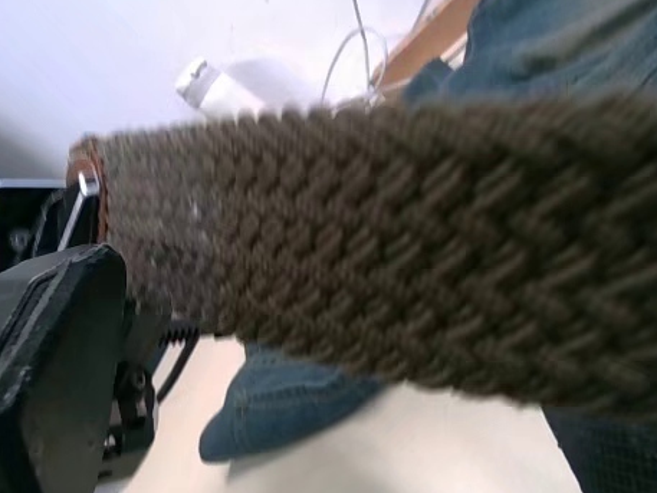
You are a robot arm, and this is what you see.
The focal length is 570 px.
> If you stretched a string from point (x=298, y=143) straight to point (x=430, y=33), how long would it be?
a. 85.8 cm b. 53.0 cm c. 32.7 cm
b.
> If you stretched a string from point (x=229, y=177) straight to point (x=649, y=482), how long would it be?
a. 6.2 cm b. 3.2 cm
a.
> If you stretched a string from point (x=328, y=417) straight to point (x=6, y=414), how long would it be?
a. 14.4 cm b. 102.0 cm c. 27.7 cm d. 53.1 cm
c.
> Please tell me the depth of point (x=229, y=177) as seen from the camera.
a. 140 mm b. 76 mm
b.
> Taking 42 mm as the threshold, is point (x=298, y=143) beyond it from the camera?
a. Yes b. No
a.
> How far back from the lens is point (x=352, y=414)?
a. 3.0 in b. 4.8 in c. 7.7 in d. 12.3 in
d.
